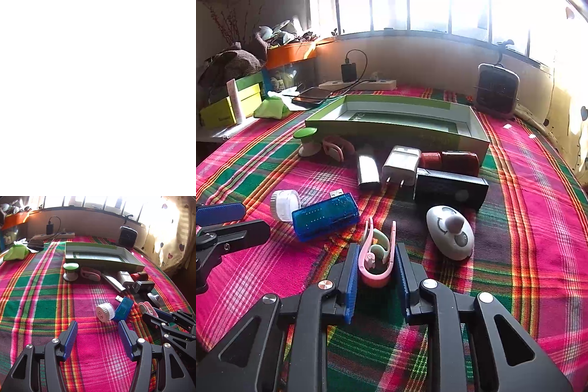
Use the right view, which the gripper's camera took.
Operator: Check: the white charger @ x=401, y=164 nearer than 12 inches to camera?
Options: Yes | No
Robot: Yes
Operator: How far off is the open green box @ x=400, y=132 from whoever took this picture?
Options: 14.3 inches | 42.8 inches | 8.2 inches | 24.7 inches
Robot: 8.2 inches
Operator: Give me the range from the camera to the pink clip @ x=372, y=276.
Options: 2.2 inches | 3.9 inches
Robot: 3.9 inches
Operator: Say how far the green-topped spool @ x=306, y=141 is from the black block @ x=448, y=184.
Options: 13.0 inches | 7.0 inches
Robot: 7.0 inches
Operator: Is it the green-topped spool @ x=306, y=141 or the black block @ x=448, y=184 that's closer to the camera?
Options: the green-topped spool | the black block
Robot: the black block
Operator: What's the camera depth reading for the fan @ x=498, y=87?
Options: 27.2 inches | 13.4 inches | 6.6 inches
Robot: 13.4 inches
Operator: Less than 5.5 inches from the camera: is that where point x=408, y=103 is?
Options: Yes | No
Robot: No
